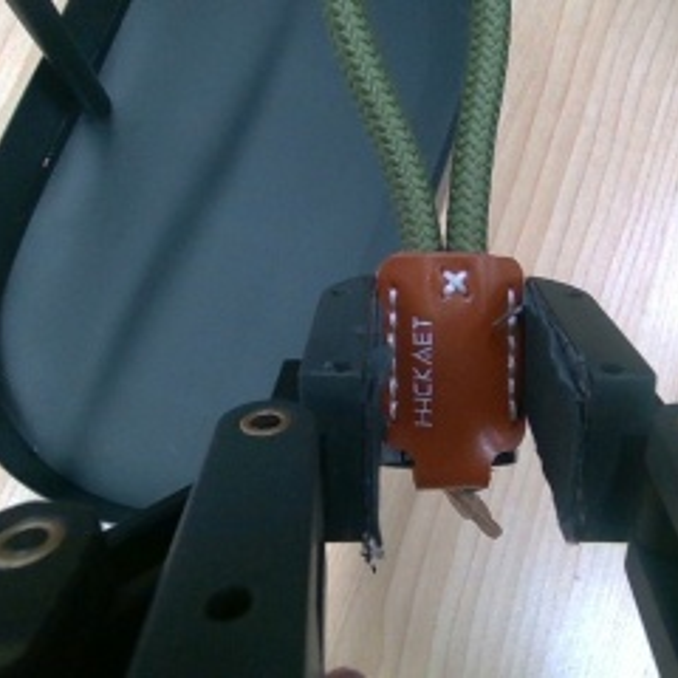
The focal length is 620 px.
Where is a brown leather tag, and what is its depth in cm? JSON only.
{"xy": [450, 292], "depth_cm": 10.3}
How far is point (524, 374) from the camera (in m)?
0.108
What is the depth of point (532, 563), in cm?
25.9
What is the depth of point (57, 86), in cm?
23.4
